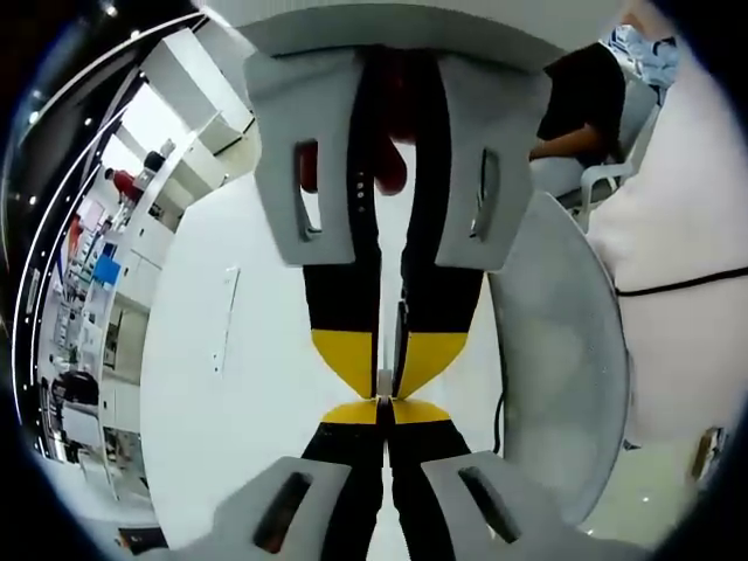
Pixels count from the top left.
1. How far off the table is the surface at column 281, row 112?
367 millimetres.
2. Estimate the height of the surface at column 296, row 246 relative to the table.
338 millimetres.
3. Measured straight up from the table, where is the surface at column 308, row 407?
0 millimetres.
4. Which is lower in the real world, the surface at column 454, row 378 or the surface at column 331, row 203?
The surface at column 454, row 378.
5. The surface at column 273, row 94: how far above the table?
372 millimetres.
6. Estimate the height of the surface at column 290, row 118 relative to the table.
365 millimetres.
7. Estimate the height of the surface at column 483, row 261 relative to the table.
321 millimetres.
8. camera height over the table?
385 millimetres.
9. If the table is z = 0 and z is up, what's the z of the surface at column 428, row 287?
319 millimetres.
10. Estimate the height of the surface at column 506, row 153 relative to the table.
344 millimetres.
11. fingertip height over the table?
257 millimetres.
